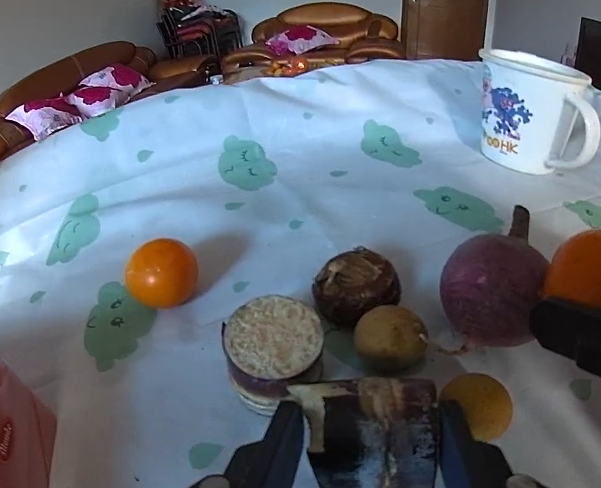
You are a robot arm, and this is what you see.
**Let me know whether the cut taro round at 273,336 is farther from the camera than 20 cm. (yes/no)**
no

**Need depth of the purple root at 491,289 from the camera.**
12.8 cm

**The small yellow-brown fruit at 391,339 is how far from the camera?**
14.1 cm

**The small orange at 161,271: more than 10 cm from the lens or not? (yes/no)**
yes

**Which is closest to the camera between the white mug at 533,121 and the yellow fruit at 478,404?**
the yellow fruit

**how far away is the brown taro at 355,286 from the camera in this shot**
16.6 cm

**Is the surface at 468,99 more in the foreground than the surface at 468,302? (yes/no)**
no

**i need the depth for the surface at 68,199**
28.6 cm

